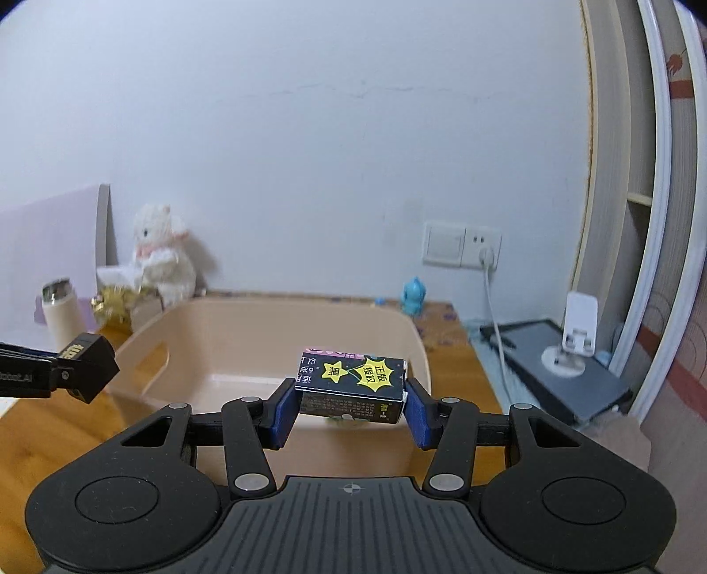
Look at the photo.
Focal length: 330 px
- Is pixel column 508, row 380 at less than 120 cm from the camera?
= Yes.
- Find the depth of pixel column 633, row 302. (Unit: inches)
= 19.5
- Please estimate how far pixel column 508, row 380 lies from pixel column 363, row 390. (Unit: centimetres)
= 51.5
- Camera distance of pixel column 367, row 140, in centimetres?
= 59.5
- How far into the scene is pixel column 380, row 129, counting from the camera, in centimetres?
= 58.4
